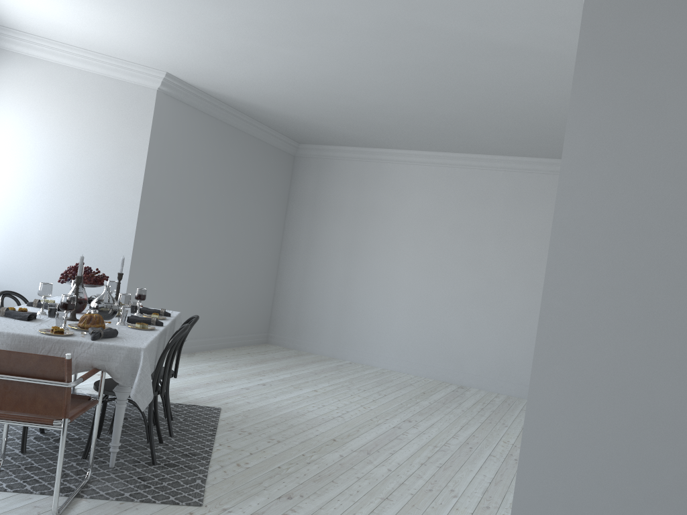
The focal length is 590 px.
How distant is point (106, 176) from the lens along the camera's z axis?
6645 millimetres

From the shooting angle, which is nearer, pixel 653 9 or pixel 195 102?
pixel 653 9

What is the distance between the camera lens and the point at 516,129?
6.98m

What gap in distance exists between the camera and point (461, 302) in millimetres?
8703

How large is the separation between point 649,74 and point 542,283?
665 cm

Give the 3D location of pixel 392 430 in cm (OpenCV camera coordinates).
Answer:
(46, 162, 557)

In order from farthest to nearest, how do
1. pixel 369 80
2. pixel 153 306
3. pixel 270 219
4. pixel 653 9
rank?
pixel 270 219
pixel 153 306
pixel 369 80
pixel 653 9

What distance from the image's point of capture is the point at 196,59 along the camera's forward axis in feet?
20.1

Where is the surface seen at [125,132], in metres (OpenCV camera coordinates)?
(-2.46, -1.41, 6.72)

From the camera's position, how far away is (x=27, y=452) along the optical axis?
12.3ft

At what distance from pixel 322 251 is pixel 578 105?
7.71 meters

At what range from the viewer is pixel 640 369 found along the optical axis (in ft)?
6.24

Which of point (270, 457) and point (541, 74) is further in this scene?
point (541, 74)

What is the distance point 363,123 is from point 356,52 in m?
2.51

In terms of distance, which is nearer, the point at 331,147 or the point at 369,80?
the point at 369,80

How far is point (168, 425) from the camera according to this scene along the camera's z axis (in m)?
4.46

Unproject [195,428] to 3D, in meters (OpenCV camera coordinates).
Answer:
(-1.18, 1.36, 4.75)

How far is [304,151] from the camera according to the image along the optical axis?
982 centimetres

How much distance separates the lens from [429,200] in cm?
900

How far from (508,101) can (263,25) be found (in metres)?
2.58

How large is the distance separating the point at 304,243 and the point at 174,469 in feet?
20.2

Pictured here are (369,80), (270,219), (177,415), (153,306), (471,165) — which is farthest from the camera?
(270,219)

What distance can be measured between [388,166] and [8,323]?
6.64 metres
